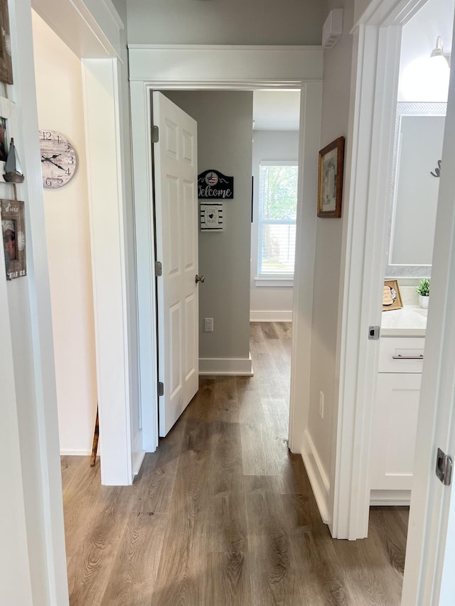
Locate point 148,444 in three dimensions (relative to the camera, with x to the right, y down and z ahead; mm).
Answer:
(-485, 865, 2531)

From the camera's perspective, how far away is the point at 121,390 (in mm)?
2154

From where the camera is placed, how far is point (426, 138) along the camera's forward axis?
88.5 inches

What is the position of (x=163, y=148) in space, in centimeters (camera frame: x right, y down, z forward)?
(-37, -89, 239)

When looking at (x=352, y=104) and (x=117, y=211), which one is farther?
(x=117, y=211)

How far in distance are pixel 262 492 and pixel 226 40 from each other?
2.39 m

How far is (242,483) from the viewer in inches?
89.0

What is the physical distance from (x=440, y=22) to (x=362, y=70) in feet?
3.37

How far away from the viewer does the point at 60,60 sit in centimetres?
211

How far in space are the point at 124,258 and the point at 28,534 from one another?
4.31 ft

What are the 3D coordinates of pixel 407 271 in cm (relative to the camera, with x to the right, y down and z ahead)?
(103, -18, 237)

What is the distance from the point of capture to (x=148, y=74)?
2.17 metres

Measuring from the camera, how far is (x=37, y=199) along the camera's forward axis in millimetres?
1055

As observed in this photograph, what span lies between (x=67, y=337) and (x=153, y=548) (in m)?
1.19

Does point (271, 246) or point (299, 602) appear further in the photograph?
point (271, 246)

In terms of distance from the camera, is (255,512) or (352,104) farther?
(255,512)

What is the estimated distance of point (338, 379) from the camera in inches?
69.4

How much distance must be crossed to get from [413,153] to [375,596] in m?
2.11

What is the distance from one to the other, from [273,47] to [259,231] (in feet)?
12.2

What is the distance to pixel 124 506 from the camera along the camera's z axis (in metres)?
2.06

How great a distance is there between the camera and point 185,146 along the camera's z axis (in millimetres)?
2773

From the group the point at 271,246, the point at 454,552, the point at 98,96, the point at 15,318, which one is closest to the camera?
the point at 454,552

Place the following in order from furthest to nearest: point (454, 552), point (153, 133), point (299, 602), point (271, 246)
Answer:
point (271, 246) → point (153, 133) → point (299, 602) → point (454, 552)
